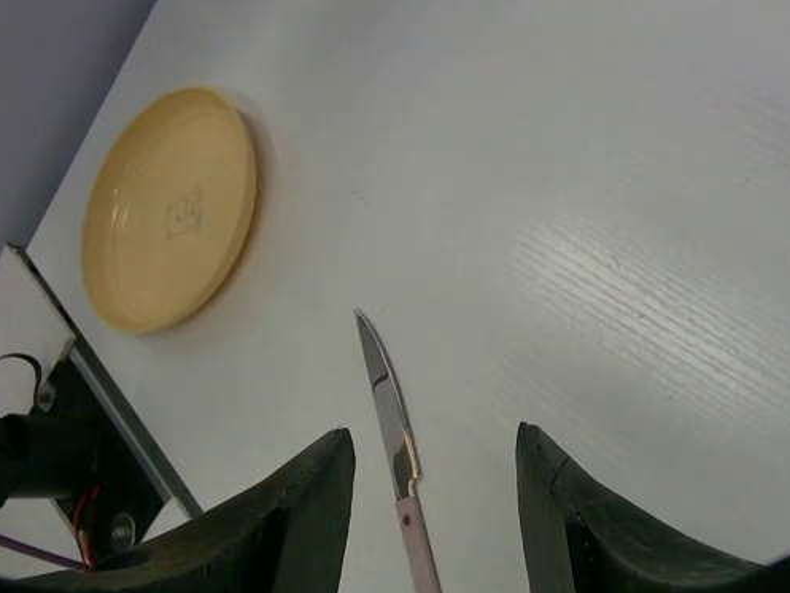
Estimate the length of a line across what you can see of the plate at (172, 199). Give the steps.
Real size ≈ 20.0 cm
Edge pixels: (129, 332), (210, 89)
Size in the image = sqrt((210 - 129)^2 + (332 - 89)^2) = 256 px
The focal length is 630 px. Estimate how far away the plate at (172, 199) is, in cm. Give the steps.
Depth = focal length * real size / size in the image = 630 * 20.0 / 256 = 49.2 cm
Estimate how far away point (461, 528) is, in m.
0.326
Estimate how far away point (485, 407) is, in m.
0.331
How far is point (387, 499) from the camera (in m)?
0.353
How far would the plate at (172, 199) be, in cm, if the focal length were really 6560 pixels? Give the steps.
Depth = focal length * real size / size in the image = 6560 * 20.0 / 256 = 512.5 cm
